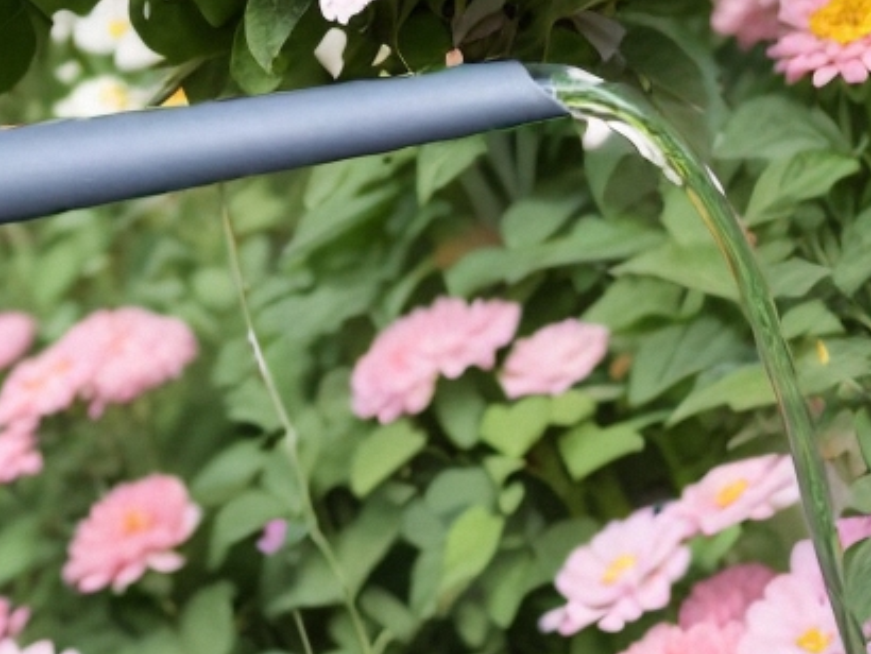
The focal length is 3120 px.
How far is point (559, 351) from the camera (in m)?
1.21
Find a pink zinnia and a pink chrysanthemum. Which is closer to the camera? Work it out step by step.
Pink zinnia: at (621, 572), depth: about 111.9 cm
Pink chrysanthemum: at (130, 534), depth: about 124.7 cm
Comparison: 111.9 < 124.7
Answer: pink zinnia
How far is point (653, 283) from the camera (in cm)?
119.9
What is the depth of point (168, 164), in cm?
82.4
